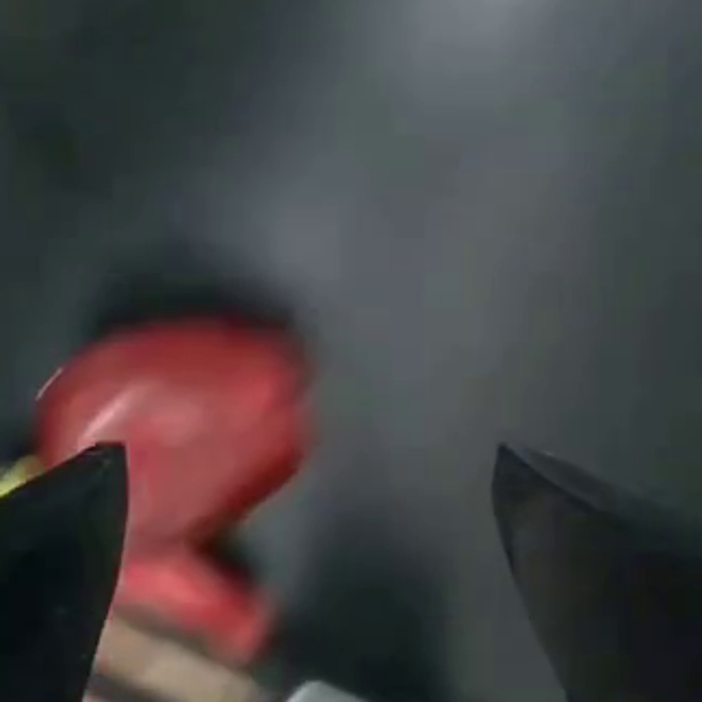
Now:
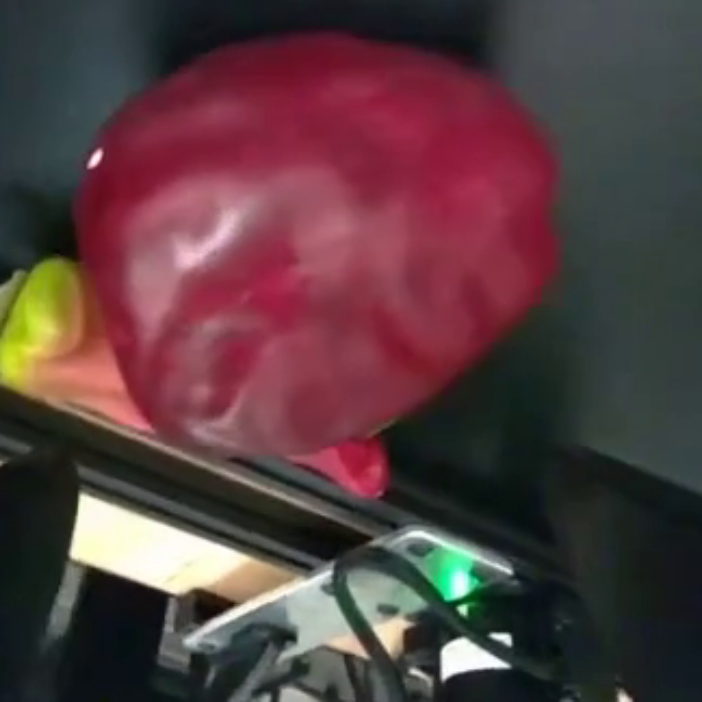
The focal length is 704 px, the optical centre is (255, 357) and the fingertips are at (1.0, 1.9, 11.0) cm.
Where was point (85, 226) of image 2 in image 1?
[42, 428]
